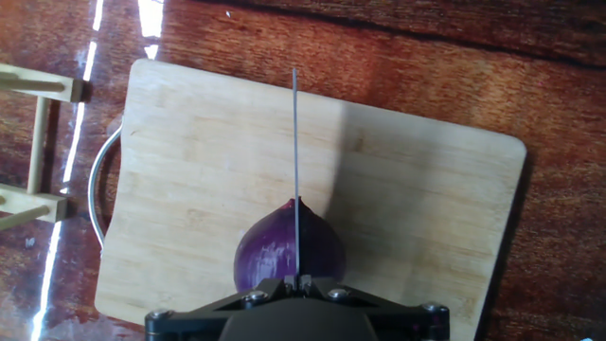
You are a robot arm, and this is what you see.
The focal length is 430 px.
From the lens, the bamboo board at (189, 189) is about 374 mm away.
The point at (562, 324) is at a depth of 373 mm.
The camera's distance to the point at (278, 183) comes out to 365 mm.
From where the picture was taken, the point at (5, 143) is about 404 mm away.
Measured from the camera, the point at (486, 195) is 350 mm away.
Straight-line distance, the bamboo board at (189, 189) to the point at (291, 98): 119 mm.
